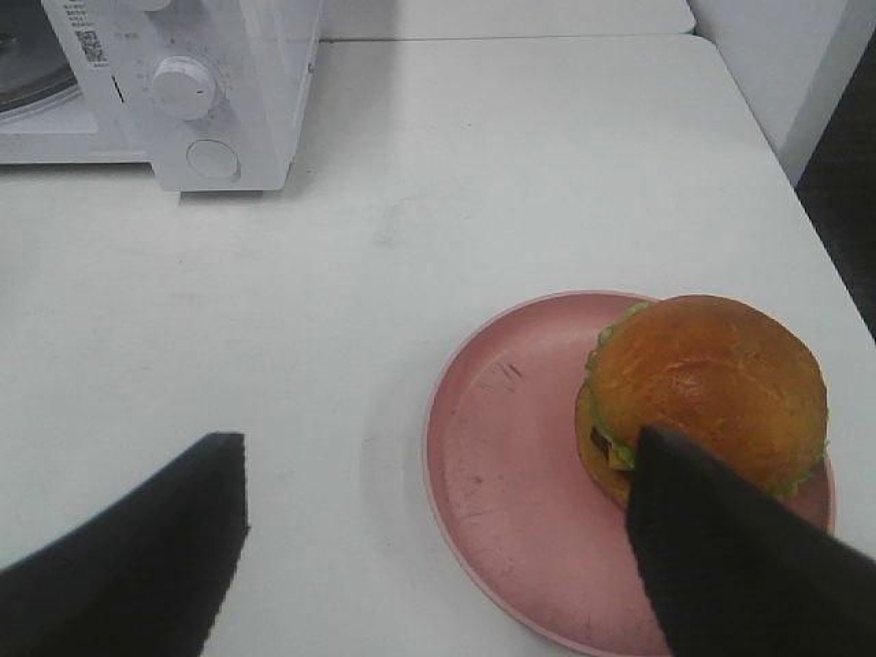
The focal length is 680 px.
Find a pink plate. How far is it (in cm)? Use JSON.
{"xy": [507, 466], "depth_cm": 37.8}
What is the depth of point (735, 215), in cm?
51.5
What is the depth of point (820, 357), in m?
0.429
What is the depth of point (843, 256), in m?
0.552
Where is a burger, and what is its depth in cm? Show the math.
Location: (705, 390)
Endpoints: (578, 403), (827, 393)
Span in the image = sqrt((827 - 578)^2 + (403 - 393)^2) = 249 px
Real span: about 11.7 cm
Distance from the camera = focal length * real span / span in the image = 680 * 11.7 / 249 = 32.0 cm
